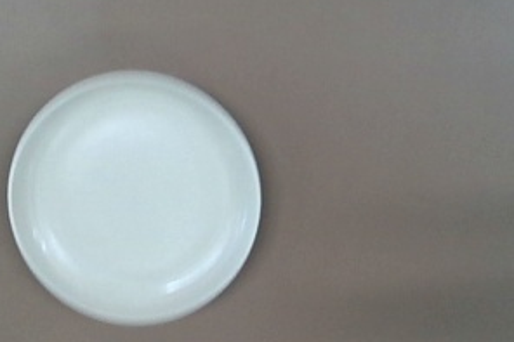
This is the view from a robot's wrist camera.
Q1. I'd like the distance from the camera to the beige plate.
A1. 0.547 metres

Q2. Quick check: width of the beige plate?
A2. 0.200 metres

